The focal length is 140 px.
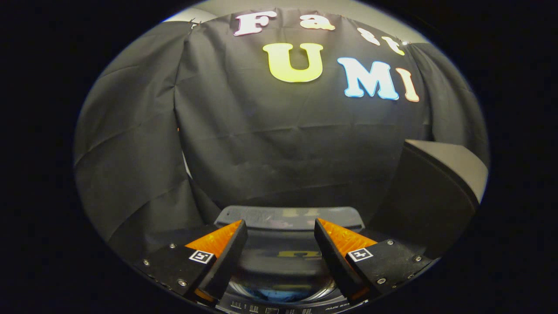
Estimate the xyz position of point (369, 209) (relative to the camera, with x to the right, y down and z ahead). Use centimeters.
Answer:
(52.7, 32.2, 71.0)

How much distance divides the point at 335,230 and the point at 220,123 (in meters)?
0.53

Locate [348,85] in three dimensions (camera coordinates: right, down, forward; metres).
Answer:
(0.283, -0.383, 0.485)

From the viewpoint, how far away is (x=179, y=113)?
39.6cm

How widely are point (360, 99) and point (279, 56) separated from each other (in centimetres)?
40.7

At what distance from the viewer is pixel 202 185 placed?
55.0 centimetres

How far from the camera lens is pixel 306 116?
54.0cm

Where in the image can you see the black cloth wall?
(130, 174)

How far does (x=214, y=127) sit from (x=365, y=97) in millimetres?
656

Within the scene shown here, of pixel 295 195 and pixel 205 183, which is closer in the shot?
pixel 205 183

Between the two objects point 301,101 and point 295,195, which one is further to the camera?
point 295,195

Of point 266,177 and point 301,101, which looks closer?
point 301,101

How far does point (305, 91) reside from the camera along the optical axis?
50.3 centimetres

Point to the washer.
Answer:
(287, 301)

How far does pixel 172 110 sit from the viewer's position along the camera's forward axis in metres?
0.38

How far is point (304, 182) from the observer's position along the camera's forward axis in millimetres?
639

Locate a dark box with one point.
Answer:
(436,192)

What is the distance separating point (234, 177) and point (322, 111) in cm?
48.4

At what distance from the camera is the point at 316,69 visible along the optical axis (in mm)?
463

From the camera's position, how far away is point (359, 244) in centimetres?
8.0
